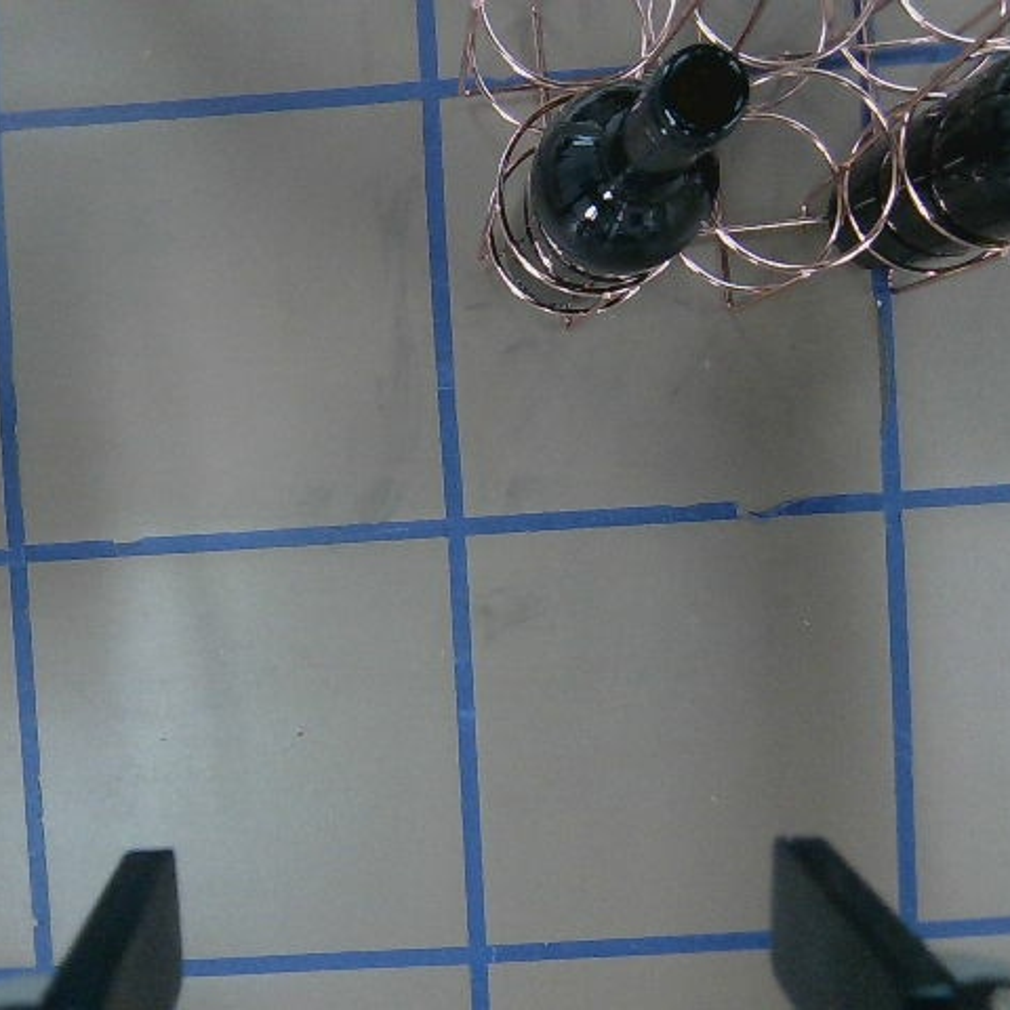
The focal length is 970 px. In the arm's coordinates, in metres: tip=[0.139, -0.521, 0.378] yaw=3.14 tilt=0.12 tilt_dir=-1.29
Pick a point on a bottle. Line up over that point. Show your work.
Bottle: pixel (623, 188)
Going straight down, the gripper lands at: (445, 627)
Error right in the image ≈ 0.065 m
Error up in the image ≈ 0.176 m
Image right, in the arm's axes = (cos(yaw), sin(yaw)) = (cos(3.14), sin(3.14)) = (-1.000, 0.002)
Image up, in the arm's axes = (-sin(yaw), cos(yaw)) = (-0.002, -1.000)
Move = error right × image right + error up × image up = 0.065 × (-1.000, 0.002) + 0.176 × (-0.002, -1.000) = (-0.065, -0.176) m
Target = tip + move = (0.139, -0.521) + (-0.065, -0.176) = (0.074, -0.697) m
Length of the move = √((-0.065)² + (-0.176)²) = 0.188 m
Lined up already (within 0.02 m)? 0.188 ≥ 0.02, so no
